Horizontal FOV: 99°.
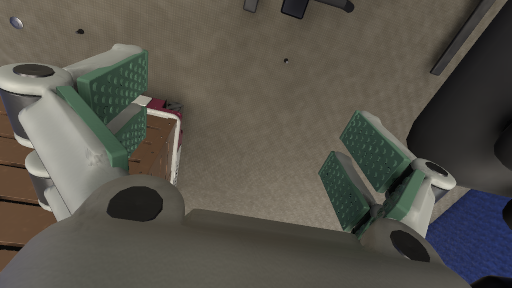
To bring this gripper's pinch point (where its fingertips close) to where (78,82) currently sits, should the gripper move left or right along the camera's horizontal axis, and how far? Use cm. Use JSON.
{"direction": "left", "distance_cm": 5.0}

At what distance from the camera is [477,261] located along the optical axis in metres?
1.119

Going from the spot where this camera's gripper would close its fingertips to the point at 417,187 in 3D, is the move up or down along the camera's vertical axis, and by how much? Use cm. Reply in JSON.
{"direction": "down", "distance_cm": 2.7}

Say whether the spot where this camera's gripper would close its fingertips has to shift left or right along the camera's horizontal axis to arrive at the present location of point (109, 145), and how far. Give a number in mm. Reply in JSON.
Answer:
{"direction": "left", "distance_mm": 28}

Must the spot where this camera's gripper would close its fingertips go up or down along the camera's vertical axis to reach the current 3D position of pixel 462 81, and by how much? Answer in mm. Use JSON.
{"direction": "up", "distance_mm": 18}

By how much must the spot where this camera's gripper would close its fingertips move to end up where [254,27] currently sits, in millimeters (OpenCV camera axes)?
(-1, -376, 605)

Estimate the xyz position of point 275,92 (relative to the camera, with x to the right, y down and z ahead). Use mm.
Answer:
(76, -202, 862)

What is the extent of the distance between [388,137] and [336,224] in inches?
55.53

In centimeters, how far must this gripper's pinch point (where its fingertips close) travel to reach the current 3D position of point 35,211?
46.5

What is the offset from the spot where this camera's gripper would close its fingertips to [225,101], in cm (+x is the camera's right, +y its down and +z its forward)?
(-11.7, -15.7, 74.7)

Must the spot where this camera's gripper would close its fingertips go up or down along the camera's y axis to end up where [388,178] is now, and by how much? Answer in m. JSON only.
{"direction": "down", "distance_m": 0.027}

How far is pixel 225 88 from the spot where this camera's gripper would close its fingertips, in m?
0.754

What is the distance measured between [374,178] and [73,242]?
10.8 centimetres

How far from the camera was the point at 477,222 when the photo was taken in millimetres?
1153

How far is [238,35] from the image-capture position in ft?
2.444

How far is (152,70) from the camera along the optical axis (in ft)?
2.619

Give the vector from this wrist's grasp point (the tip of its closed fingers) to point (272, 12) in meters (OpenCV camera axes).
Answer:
(0.057, -0.413, 0.583)

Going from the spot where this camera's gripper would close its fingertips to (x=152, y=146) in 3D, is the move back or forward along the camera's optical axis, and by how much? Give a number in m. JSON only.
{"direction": "forward", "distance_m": 0.463}

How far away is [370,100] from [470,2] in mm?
408

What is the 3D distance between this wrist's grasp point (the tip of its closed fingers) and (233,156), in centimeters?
90.9
